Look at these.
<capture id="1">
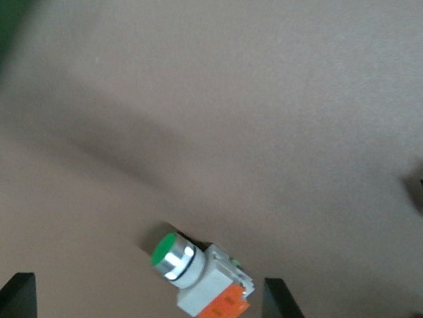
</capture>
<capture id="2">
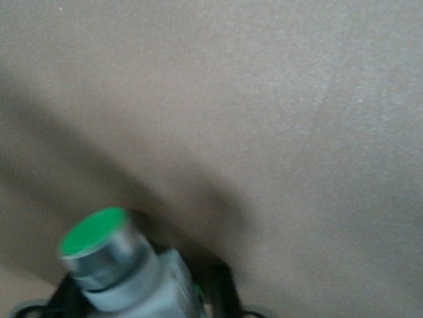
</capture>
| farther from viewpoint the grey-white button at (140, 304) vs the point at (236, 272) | the point at (236, 272) |
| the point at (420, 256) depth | 0.153 metres |
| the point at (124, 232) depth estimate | 0.122 metres |
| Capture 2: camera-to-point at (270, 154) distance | 0.135 metres |
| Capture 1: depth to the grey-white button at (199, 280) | 0.235 metres |
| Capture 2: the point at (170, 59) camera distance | 0.121 metres |
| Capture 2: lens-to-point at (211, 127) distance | 0.130 metres |
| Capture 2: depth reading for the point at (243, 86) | 0.126 metres |
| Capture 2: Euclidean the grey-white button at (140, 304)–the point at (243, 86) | 0.078 metres |
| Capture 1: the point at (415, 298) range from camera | 0.279 metres |
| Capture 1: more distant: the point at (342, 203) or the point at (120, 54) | the point at (342, 203) |
